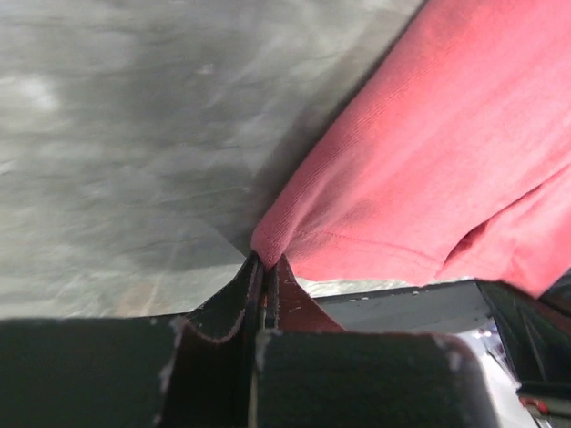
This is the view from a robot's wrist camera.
For this image, determine the depth of the salmon-red t-shirt seen at <432, 169>. (Unit: inches)
It's 5.6 in away.
depth of the table seen at <114, 132>
(Unit: inches)
Roughly 3.3 in.
What depth does the camera see point <55, 332> at in inches?
About 1.3 in.
From where this photo was taken, how far away is point <305, 116> in inches?
4.0 in.
Nearer to camera: point <172, 66>, or point <321, 270>?
That would be point <172, 66>.
